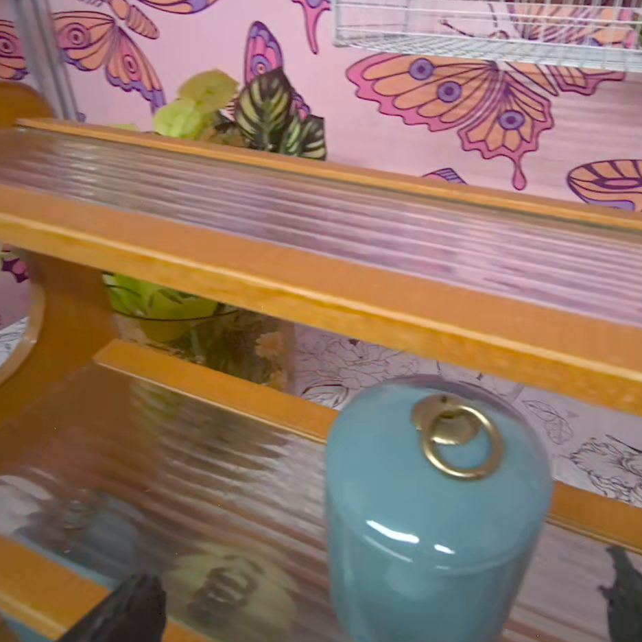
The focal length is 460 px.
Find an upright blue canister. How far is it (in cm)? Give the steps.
Location: (436, 538)
Edge pixels: (325, 493), (530, 561)
Apparent size = sqrt((530 - 325)**2 + (561 - 493)**2) = 216 px
Actual size ~ 6.7 cm
Depth = focal length * actual size / apparent size = 460 * 6.7 / 216 = 14.3 cm
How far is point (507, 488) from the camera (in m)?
0.139
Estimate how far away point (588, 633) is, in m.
0.190
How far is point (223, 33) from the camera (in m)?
0.545
